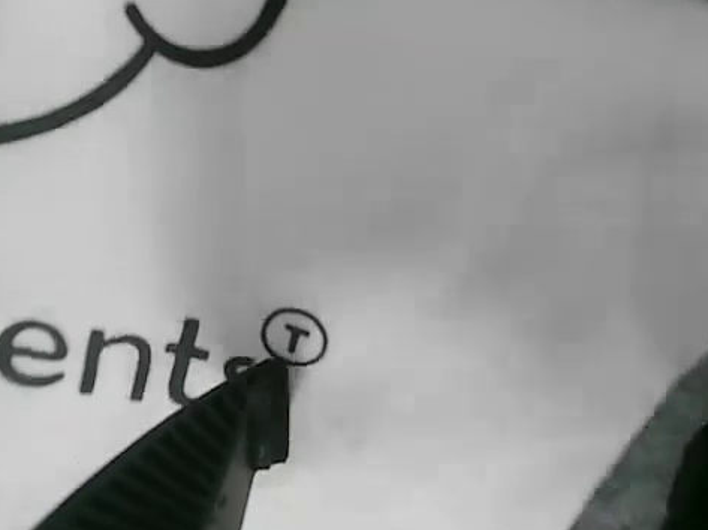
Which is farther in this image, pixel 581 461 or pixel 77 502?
pixel 581 461

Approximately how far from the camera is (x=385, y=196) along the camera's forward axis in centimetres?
13.0

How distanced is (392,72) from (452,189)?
2.5cm

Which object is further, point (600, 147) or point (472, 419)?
point (472, 419)

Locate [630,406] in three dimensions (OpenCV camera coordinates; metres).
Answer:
(0.060, 0.031, 0.149)

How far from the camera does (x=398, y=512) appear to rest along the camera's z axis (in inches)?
6.34

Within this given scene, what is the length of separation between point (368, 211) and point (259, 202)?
21 mm

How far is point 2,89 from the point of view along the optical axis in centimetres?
12.3

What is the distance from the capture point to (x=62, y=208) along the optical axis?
0.432 feet

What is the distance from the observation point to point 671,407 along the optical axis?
0.488 feet

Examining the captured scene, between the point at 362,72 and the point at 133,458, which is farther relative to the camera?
the point at 362,72

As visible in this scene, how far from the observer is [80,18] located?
0.387 feet

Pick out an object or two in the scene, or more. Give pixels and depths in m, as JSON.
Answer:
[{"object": "white shirt", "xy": [439, 138], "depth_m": 0.126}]

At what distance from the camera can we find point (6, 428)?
152 millimetres

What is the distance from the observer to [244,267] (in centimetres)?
13.6

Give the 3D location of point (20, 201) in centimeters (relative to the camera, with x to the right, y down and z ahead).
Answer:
(-6.5, -1.2, 13.1)

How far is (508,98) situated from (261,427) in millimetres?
73

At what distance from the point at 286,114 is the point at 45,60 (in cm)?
4.4
